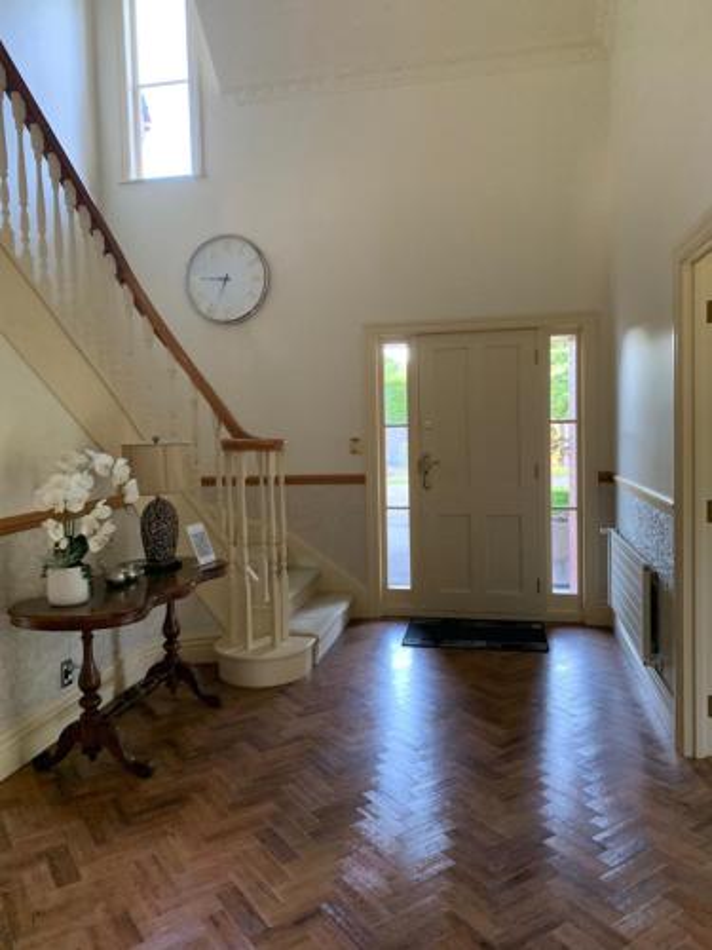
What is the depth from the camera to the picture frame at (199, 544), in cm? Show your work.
Edge pixels: (192, 523), (208, 567)
Real span across the line of sight ≈ 22.1 cm
Span in the image = √((208 - 192)² + (567 - 523)²) = 47 px
Focal length ≈ 650 px
Depth = focal length × real span / span in the image = 650 × 22.1 / 47 = 305.6 cm
